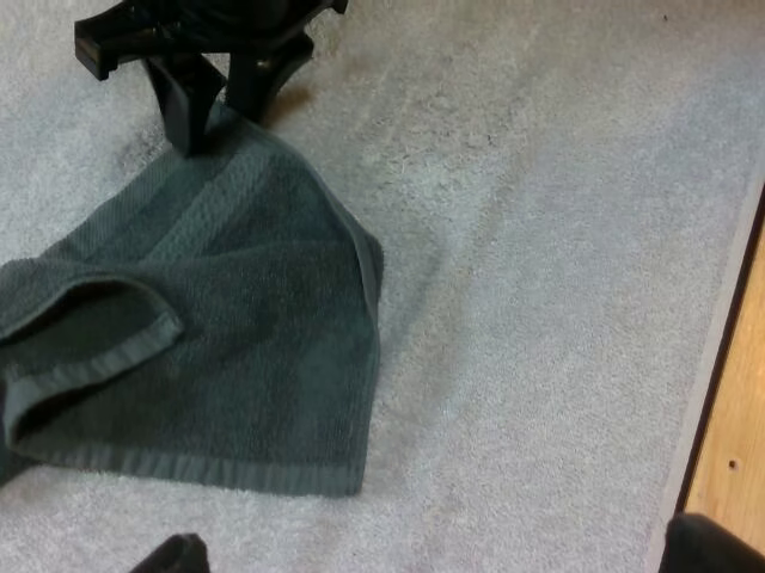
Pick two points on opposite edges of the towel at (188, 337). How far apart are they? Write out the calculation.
Real size: about 15.0 cm
Edge pixels: (183, 480), (195, 159)
Size in the image = sqrt((195 - 183)^2 + (480 - 159)^2) = 321 px
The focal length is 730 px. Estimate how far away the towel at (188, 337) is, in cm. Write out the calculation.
Depth = focal length * real size / size in the image = 730 * 15.0 / 321 = 34.1 cm
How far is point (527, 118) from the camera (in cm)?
37.3
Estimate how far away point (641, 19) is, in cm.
39.8
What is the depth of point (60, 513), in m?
0.296
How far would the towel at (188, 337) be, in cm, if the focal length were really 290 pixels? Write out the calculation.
Depth = focal length * real size / size in the image = 290 * 15.0 / 321 = 13.6 cm
